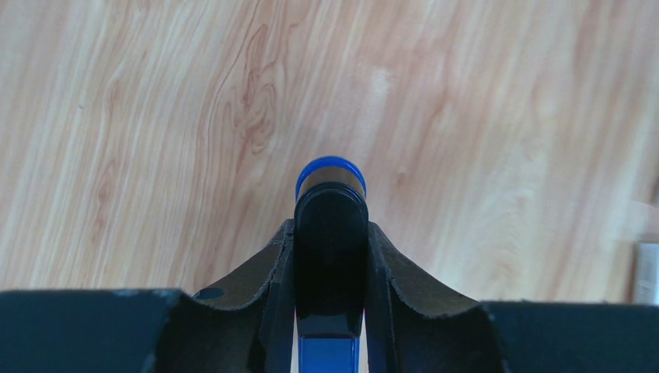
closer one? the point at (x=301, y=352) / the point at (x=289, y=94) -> the point at (x=301, y=352)
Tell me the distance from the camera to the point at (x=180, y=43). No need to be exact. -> 8 inches
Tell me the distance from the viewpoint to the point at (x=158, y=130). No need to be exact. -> 8 inches
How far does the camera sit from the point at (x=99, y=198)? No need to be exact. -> 8 inches
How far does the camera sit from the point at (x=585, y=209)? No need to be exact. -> 10 inches
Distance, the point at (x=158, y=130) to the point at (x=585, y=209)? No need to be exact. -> 12 inches
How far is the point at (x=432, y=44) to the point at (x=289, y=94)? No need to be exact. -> 4 inches
